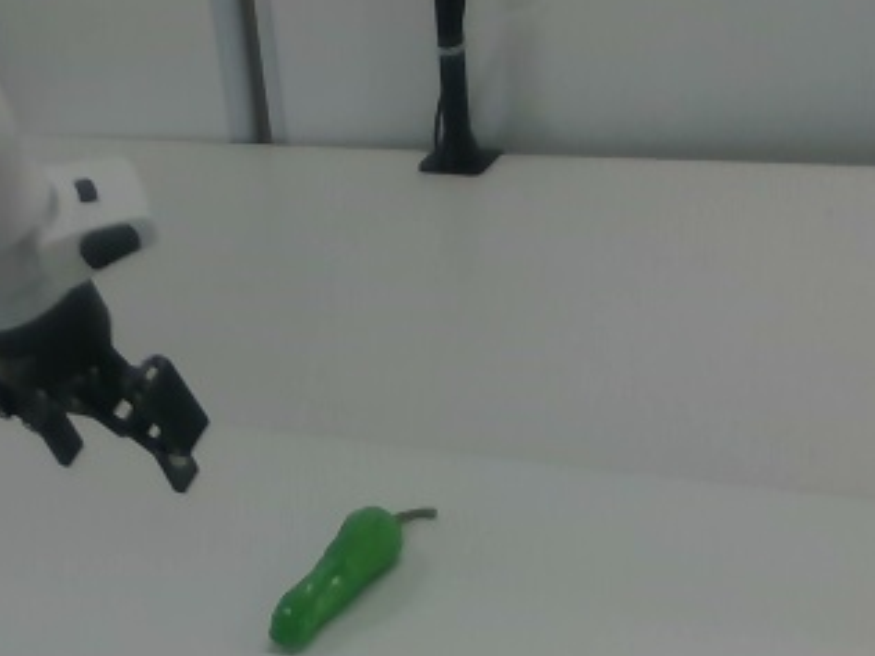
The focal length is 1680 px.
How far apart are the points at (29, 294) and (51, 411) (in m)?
0.169
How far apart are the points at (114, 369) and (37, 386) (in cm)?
4.7
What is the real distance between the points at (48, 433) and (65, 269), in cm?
18.0
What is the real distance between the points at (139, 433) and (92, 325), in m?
0.076
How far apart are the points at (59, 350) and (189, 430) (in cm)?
9.6
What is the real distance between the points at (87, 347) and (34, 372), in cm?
3.3
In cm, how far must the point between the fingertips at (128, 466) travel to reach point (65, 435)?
4.7
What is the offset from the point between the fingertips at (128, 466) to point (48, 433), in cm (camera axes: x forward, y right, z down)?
-0.2, -5.0, -2.1
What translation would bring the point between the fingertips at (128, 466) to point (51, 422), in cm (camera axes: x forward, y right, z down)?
-0.2, -4.9, -2.8
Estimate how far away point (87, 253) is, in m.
0.896
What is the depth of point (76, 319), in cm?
93.1
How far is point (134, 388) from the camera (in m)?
0.945
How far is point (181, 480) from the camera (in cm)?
102.1
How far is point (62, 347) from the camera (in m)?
0.931
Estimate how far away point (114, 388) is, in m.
0.964
